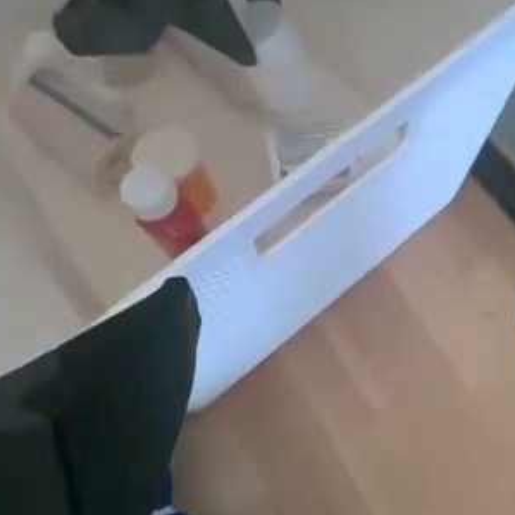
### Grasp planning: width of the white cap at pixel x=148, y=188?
0.032 m

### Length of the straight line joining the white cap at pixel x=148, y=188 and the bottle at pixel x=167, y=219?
0.023 m

